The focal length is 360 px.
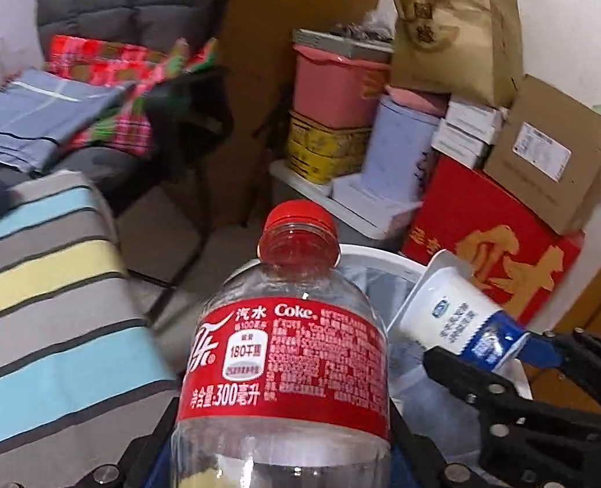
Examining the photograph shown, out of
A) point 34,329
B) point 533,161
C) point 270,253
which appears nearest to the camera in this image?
point 270,253

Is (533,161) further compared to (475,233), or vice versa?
(475,233)

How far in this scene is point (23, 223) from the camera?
262 mm

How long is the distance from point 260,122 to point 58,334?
2.976 feet

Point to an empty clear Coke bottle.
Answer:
[282, 427]

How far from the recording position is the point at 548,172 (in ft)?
1.930

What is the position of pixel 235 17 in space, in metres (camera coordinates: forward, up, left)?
(0.724, 0.561, 0.144)

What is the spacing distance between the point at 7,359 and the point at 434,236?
0.881 m

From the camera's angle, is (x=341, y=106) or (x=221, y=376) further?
(x=341, y=106)

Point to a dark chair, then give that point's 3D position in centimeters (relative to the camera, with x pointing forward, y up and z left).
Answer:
(137,23), at (57.1, 47.3, 31.5)

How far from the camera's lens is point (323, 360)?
8.5 cm

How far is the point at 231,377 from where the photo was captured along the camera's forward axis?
8.2cm

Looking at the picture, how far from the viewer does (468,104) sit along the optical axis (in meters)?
0.680

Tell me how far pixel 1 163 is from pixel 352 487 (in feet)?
2.203

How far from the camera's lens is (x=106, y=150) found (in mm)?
488

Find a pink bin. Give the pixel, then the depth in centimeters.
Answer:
(334, 81), 82.2 centimeters

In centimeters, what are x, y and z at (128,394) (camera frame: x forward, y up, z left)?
(16.5, -7.9, 9.5)

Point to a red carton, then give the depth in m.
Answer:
[496,248], 0.737 m

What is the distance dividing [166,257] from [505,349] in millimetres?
1014

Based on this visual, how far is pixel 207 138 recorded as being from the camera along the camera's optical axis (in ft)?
2.605

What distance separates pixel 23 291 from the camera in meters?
0.202
